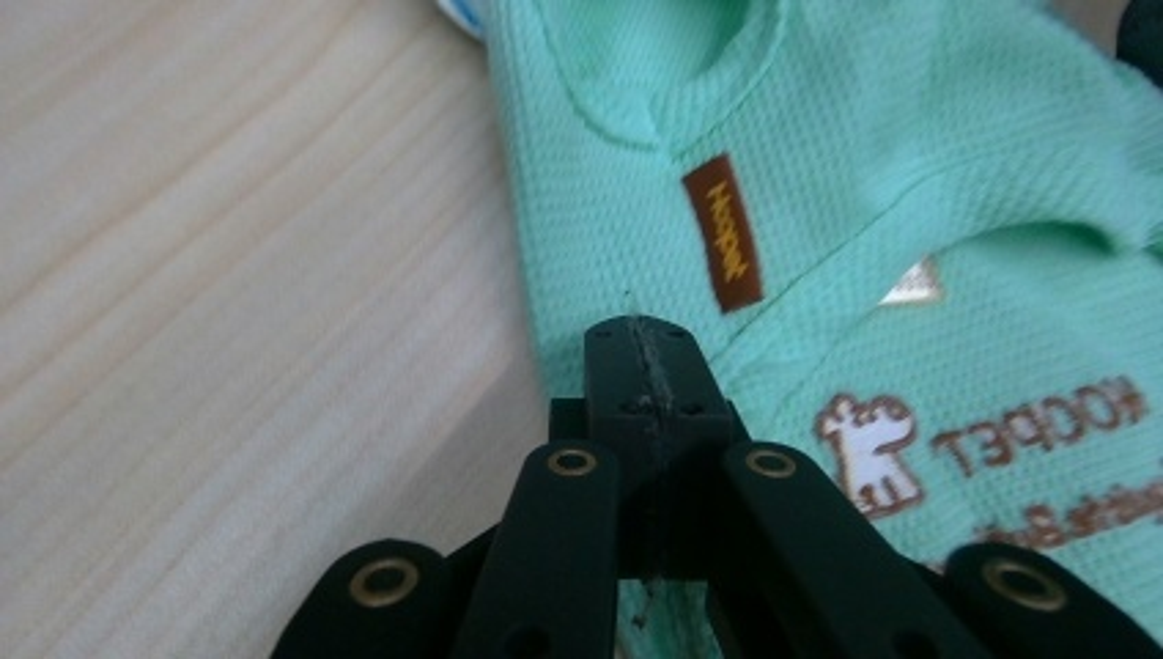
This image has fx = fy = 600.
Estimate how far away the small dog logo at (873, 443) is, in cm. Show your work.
Real size ≈ 2.3 cm
Edges: (852, 397), (903, 506)
Size in pixels = sqrt((903 - 852)^2 + (506 - 397)^2) = 120 px
Depth = focal length * real size / size in pixels = 600 * 2.3 / 120 = 11.5 cm
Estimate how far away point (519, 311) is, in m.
0.118
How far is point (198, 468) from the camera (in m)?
0.110
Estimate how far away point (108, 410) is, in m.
0.112
